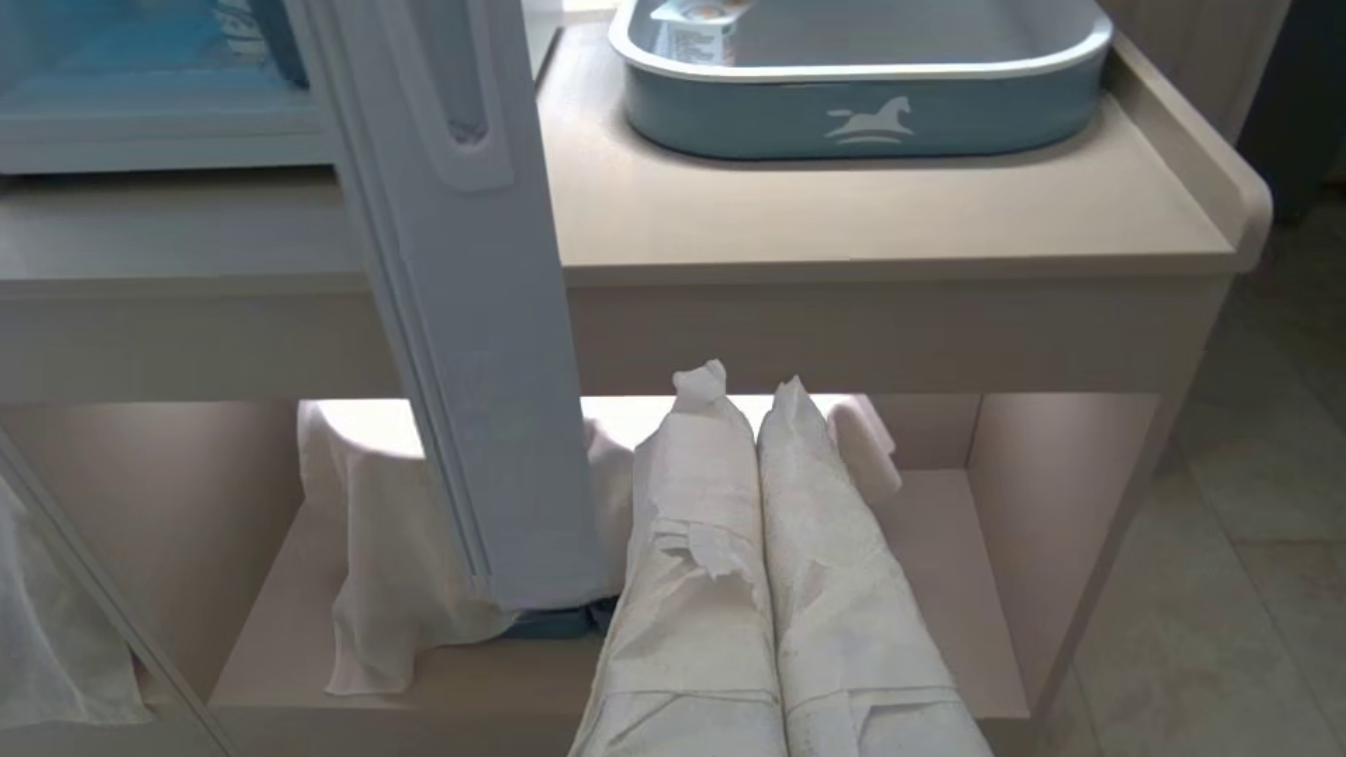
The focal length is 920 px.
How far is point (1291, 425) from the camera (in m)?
1.717
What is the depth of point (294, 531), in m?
1.092
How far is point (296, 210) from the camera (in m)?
0.602
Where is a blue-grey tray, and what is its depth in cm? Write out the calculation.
Position in the image: (865, 118)
Edges: (626, 74), (1099, 74)
Size in the image = 1099 − 626 = 473 px
True size ≈ 31.7 cm
Depth = focal length × true size / size in the image = 920 × 31.7 / 473 = 61.7 cm
